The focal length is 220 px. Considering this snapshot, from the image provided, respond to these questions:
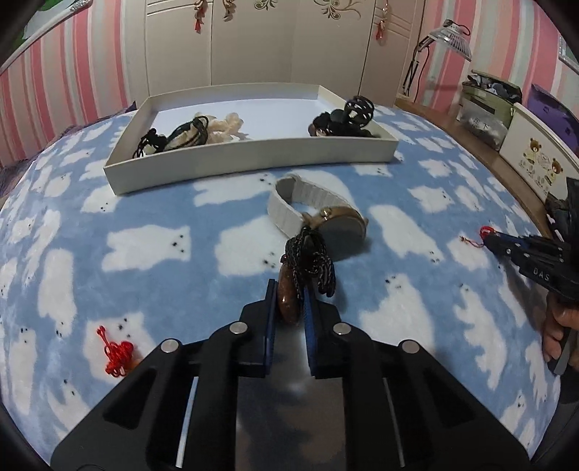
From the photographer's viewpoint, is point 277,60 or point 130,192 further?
point 277,60

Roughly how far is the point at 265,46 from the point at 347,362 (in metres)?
1.170

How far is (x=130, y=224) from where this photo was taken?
15.0 centimetres

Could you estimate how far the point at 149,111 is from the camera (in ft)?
0.932

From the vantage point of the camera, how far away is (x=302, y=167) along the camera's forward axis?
224 mm

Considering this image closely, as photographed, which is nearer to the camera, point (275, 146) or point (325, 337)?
point (325, 337)

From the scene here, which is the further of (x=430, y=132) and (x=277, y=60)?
(x=277, y=60)

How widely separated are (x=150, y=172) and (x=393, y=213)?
227 millimetres

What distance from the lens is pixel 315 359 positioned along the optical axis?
2.56 inches

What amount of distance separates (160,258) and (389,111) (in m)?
0.538

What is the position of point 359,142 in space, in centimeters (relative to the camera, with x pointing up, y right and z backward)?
(9.7, 7.7, -22.2)

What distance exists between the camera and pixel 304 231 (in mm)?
129

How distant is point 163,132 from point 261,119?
0.475 ft

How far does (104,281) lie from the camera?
11.3cm

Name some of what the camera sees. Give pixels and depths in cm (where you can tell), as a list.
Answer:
- brown stone pendant (287, 298): 10.4 cm
- white tray (253, 154): 19.5 cm
- white strap (286, 212): 14.5 cm
- black cord (311, 262)

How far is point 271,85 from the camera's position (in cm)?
35.1

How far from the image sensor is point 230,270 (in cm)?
13.8

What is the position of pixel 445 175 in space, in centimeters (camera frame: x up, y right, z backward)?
(8.3, 23.5, -27.0)
